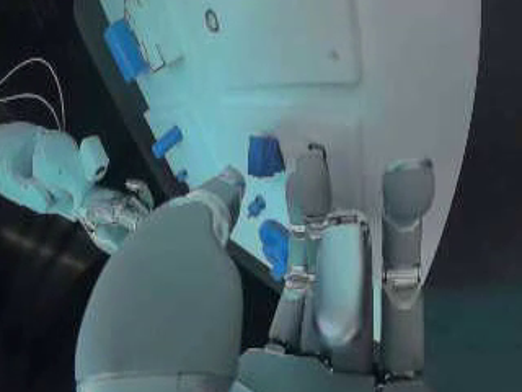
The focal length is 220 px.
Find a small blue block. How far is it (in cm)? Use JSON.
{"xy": [266, 155], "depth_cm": 14.7}
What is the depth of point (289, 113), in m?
0.131
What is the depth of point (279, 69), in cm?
11.1
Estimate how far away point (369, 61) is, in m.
0.081
